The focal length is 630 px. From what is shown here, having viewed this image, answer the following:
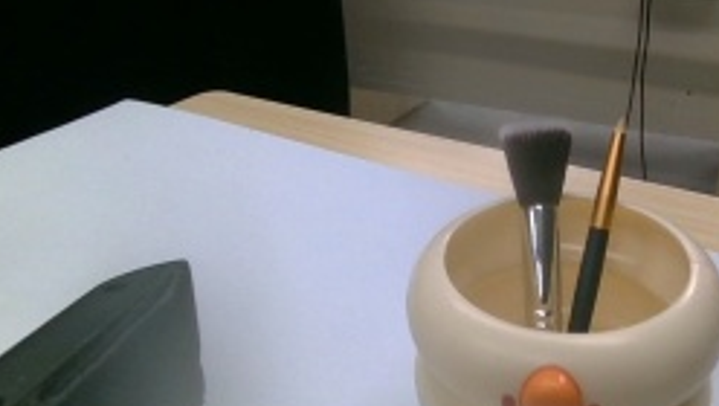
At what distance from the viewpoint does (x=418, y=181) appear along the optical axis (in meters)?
0.465

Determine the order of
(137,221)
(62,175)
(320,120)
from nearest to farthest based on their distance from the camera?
(137,221), (62,175), (320,120)

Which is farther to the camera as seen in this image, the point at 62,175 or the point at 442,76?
the point at 442,76

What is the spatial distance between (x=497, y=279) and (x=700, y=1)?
4.269 ft

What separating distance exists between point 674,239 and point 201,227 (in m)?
0.324

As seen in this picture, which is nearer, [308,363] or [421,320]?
[421,320]

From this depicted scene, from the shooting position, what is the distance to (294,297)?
1.183 feet

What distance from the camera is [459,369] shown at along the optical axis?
18.0 cm

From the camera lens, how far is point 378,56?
1877 millimetres

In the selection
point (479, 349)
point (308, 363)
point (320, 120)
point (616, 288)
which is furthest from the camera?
point (320, 120)

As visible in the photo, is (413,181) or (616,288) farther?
(413,181)

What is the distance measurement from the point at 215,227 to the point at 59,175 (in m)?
0.182

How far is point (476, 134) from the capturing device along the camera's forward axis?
6.316 feet

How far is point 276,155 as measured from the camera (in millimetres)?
534

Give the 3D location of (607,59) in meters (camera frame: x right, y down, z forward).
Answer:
(0.582, -0.338, 1.433)

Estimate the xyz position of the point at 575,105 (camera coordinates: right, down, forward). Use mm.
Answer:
(543, -244, 1539)

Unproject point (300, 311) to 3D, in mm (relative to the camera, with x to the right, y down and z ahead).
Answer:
(-31, 59, 347)

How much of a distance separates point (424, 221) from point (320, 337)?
12.1cm

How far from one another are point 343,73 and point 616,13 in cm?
64.2

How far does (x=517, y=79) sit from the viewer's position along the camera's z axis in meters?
1.613

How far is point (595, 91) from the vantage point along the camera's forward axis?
148.3 centimetres

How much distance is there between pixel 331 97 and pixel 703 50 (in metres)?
0.838

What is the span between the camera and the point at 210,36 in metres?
1.247
